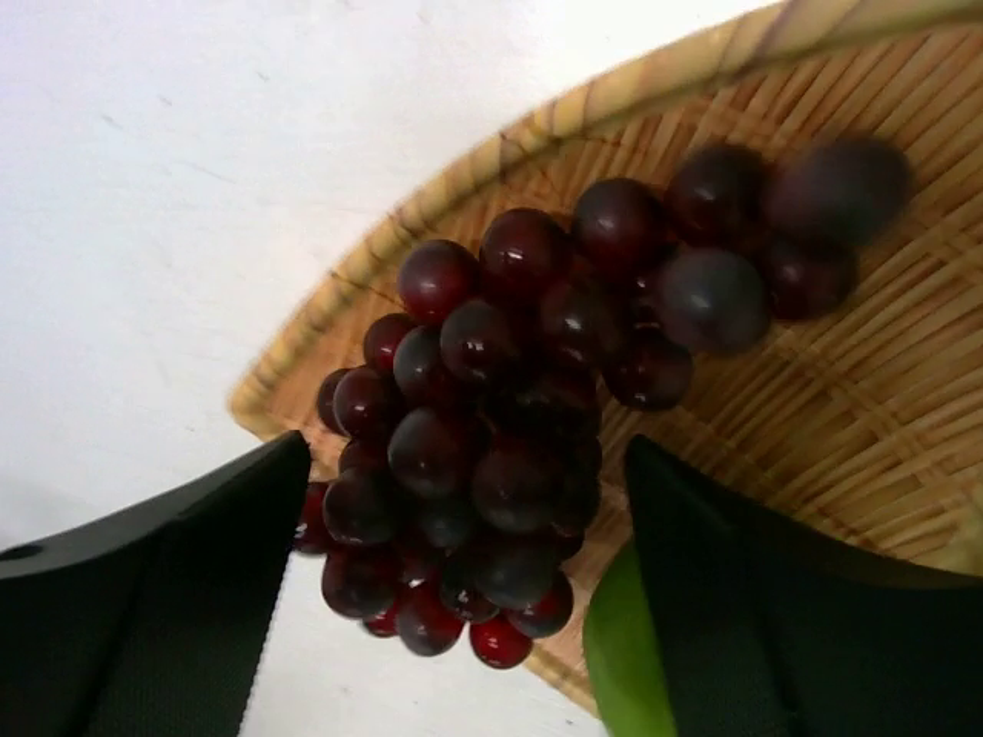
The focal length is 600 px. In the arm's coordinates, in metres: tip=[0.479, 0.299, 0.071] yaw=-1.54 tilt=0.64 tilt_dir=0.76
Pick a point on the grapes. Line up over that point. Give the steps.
Grapes: pixel (492, 415)
Where the gripper would land: (466, 444)
Gap right in the picture ≈ 0.009 m
Gap up in the picture ≈ 0.013 m
Picture right, in the arm's axes = (cos(yaw), sin(yaw)) = (cos(-1.54), sin(-1.54)) = (0.031, -1.000)
Picture up, in the arm's axes = (-sin(yaw), cos(yaw)) = (1.000, 0.031)
Move = gap right · picture right + gap up · picture up = 0.009 · (0.031, -1.000) + 0.013 · (1.000, 0.031) = (0.013, -0.009) m
Target = tip + move = (0.479, 0.299) + (0.013, -0.009) = (0.492, 0.290) m
Length of the move = √(0.013² + (-0.009)²) = 0.016 m
Lined up already (within 0.02 m)? 0.016 < 0.02, so yes
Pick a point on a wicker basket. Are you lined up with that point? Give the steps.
Wicker basket: pixel (862, 384)
Where the gripper would land: (466, 444)
Gap right in the picture ≈ 0.085 m
Gap up in the picture ≈ 0.019 m
Picture right, in the arm's axes = (cos(yaw), sin(yaw)) = (cos(-1.54), sin(-1.54)) = (0.031, -1.000)
Picture up, in the arm's axes = (-sin(yaw), cos(yaw)) = (1.000, 0.031)
Move = gap right · picture right + gap up · picture up = 0.085 · (0.031, -1.000) + 0.019 · (1.000, 0.031) = (0.022, -0.084) m
Target = tip + move = (0.479, 0.299) + (0.022, -0.084) = (0.501, 0.215) m
Length of the move = √(0.022² + (-0.084)²) = 0.087 m
Lined up (within 0.02 m)? 0.087 ≥ 0.02, so no
